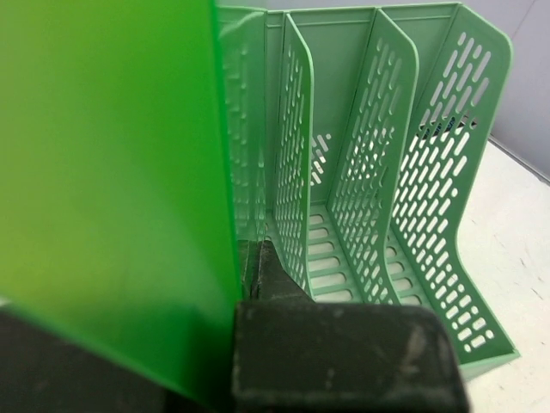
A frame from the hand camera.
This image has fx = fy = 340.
Q: How far into the scene is the spot at pixel <356, 182>, counting from the camera?
A: approximately 376 millimetres
Q: How much farther from the camera is the spot at pixel <478, 371> than the spot at pixel <284, 274>?
A: approximately 194 millimetres
Q: So how far away from us is the spot at pixel <308, 175> in this picture?
A: approximately 268 millimetres
